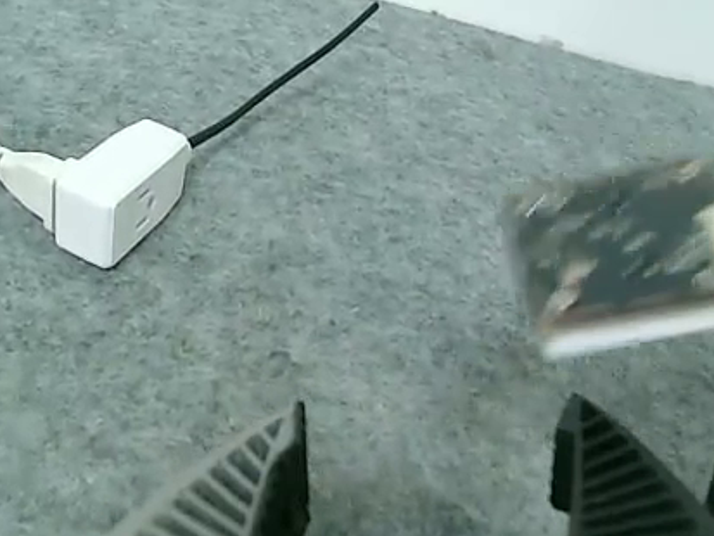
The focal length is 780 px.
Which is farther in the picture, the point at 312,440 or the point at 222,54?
the point at 222,54

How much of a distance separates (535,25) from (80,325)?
10.86 inches

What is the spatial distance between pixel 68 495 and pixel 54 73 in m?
0.131

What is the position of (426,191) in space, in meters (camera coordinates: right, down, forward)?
(0.021, -0.023, 0.236)

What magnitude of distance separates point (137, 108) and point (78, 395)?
0.101m

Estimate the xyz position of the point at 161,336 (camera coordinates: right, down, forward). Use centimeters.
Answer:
(-4.6, 1.6, 18.7)

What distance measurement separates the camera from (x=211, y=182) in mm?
211

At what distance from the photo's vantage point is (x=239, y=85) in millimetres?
263

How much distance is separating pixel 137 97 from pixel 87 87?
15 millimetres

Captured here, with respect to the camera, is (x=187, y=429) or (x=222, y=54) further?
(x=222, y=54)

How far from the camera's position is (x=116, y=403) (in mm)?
177

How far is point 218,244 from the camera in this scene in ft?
0.666

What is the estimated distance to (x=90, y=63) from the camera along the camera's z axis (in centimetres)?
24.6

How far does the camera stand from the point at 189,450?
0.176 metres

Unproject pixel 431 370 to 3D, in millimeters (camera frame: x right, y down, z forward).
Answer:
(20, 27, 206)

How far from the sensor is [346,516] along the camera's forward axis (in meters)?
0.181

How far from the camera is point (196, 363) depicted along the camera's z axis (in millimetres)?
186

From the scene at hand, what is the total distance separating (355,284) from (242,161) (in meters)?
0.047

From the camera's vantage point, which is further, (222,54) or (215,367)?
(222,54)

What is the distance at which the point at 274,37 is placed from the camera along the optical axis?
28.6 cm

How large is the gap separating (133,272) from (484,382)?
9.6 cm
